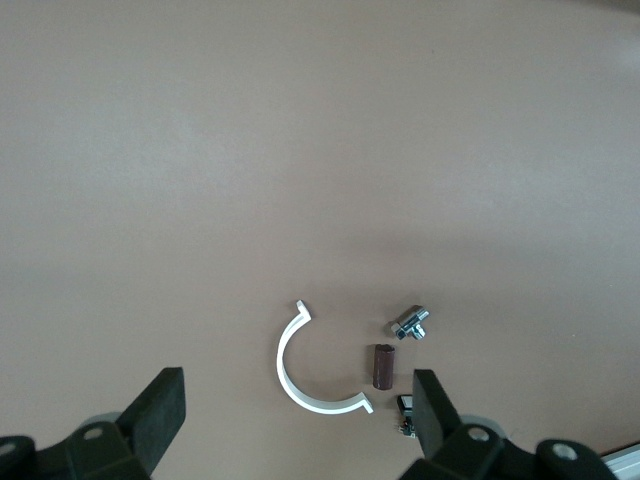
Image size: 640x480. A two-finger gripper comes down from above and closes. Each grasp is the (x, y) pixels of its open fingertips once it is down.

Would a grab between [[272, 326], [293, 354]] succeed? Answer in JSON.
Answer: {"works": true}

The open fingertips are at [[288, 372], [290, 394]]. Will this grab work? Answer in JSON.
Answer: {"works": false, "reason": "finger_hits_object"}

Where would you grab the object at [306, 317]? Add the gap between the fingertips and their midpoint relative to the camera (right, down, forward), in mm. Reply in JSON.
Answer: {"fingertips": [[280, 389], [298, 378]], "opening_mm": 31, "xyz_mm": [-50, 210, 580]}

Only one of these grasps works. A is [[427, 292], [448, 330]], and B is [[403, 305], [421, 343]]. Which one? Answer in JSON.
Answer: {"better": "B", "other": "misses"}

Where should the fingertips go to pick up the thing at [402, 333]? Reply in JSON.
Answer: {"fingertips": [[401, 310], [421, 341]]}

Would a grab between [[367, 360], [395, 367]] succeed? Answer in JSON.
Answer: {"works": true}

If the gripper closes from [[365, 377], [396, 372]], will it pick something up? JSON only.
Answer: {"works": true}

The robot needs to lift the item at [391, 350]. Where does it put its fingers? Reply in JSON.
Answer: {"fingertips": [[366, 364], [397, 365]]}

